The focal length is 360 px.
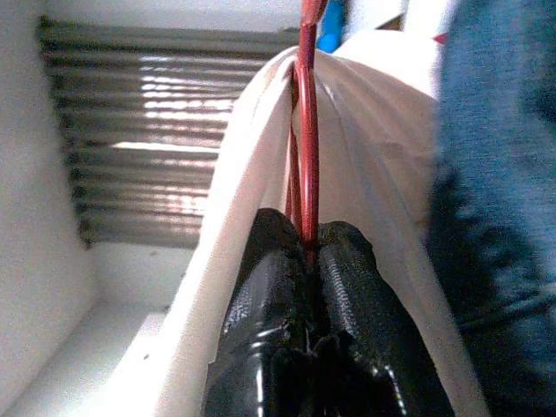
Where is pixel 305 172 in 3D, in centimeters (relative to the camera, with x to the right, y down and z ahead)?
(0.7, -0.9, 9.4)

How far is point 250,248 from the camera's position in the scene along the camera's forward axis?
78mm

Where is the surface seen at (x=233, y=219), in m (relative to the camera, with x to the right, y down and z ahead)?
(-0.011, 0.003, 0.085)

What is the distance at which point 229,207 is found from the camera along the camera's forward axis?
88mm

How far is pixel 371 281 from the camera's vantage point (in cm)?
6.7

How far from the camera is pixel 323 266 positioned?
0.242 feet

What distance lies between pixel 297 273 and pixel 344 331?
13mm

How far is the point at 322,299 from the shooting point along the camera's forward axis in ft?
0.22

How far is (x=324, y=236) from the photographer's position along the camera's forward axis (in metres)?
0.09

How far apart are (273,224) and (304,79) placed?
0.147 feet

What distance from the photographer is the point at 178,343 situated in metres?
0.07

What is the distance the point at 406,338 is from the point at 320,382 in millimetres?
16

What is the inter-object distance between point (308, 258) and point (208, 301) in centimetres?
2.3

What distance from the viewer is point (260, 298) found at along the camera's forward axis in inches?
2.46

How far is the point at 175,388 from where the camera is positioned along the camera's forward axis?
7.1cm

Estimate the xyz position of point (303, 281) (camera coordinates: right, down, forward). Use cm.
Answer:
(0.5, 1.4, 6.6)

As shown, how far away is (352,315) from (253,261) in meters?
0.02

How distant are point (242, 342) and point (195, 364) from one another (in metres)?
0.02
